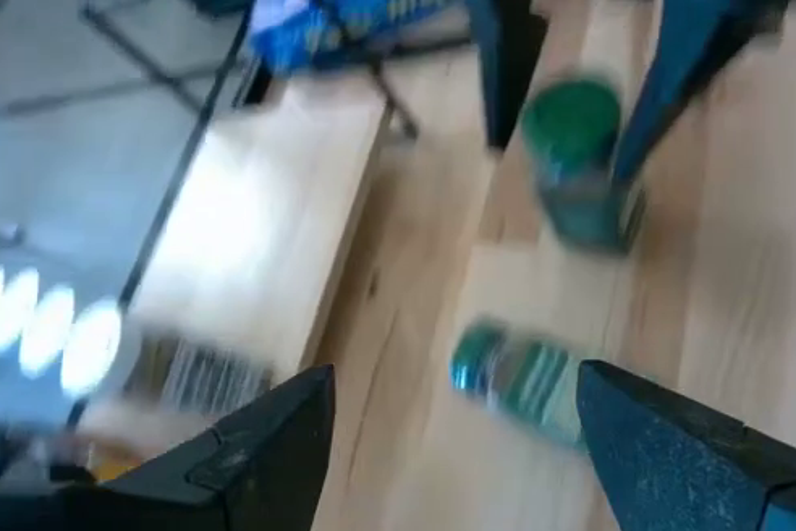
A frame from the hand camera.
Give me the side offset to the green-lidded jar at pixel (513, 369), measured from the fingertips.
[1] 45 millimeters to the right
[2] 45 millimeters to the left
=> [1]
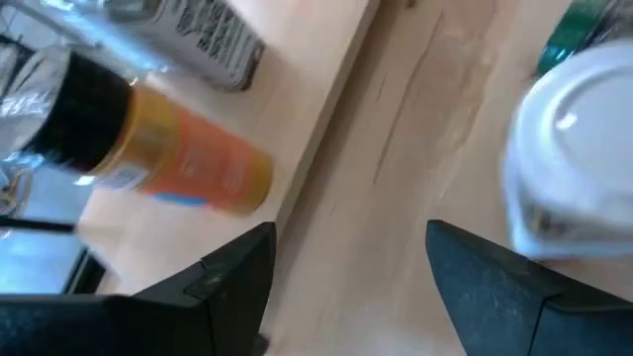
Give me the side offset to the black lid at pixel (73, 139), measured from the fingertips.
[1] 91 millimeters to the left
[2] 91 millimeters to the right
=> [1]
